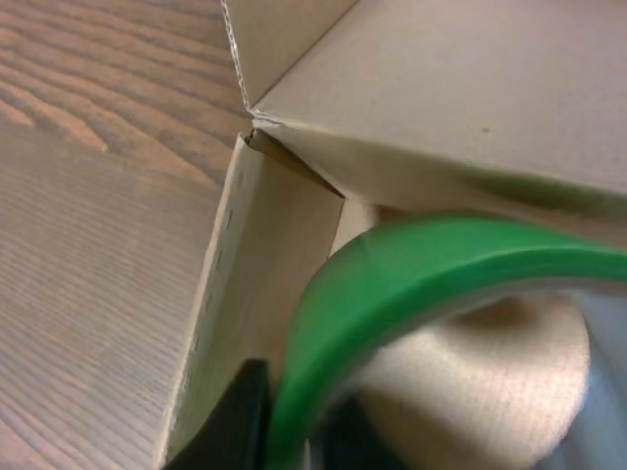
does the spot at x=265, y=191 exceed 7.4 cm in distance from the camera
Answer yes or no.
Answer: yes
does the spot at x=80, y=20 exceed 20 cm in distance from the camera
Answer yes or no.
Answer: yes
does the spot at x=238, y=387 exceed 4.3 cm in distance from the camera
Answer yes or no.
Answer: yes
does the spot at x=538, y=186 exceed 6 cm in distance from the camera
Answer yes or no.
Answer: yes
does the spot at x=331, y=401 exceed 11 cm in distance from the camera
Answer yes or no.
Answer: no
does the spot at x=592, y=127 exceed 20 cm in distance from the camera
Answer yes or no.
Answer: no
